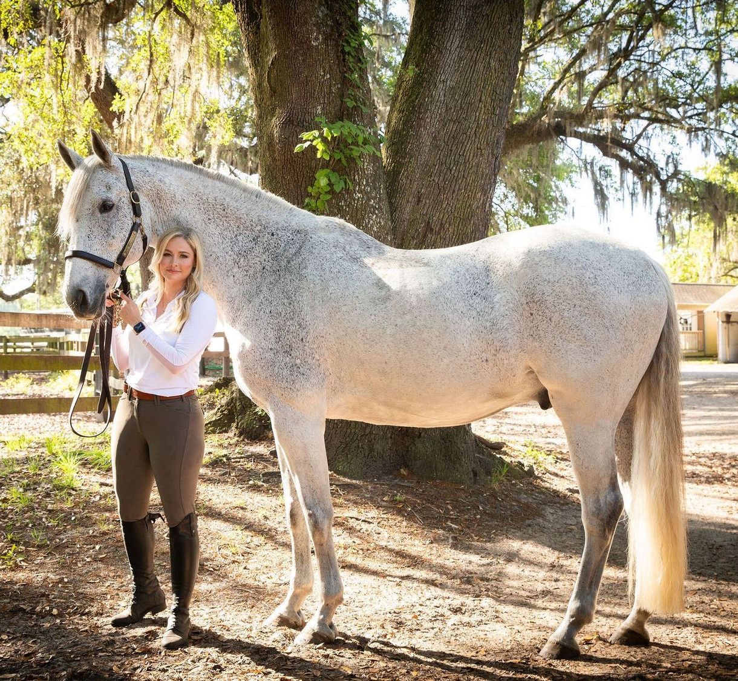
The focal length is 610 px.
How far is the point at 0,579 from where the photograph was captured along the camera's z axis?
3420 mm

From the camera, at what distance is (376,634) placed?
3010 millimetres

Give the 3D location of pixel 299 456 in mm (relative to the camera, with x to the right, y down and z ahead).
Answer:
(-326, 538, 2857)

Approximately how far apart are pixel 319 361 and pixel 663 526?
180 cm

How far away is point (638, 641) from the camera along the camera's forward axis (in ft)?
9.64

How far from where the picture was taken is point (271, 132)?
485 centimetres

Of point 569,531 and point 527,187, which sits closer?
point 569,531

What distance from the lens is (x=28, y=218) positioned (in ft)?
52.9

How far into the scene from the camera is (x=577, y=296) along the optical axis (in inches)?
111

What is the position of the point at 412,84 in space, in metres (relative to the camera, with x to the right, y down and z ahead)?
(0.38, -2.22, 5.32)

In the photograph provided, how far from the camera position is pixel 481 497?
496 centimetres

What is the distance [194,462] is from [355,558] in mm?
1629

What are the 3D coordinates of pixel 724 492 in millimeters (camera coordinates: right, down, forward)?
(3438, 1466, 5922)

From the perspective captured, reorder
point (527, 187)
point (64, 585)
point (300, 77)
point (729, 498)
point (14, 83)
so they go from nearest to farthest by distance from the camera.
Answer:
point (64, 585)
point (300, 77)
point (729, 498)
point (14, 83)
point (527, 187)

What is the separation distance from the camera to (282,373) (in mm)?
2875

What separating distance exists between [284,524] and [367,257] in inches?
87.7

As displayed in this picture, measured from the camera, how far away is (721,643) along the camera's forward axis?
295 centimetres

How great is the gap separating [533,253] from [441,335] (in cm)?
59

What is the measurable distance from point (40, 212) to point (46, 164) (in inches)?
165

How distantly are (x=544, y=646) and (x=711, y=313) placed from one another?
30.2 m

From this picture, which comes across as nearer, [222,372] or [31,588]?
[31,588]

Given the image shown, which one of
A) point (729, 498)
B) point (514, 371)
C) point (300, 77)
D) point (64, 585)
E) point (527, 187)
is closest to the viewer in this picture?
point (514, 371)
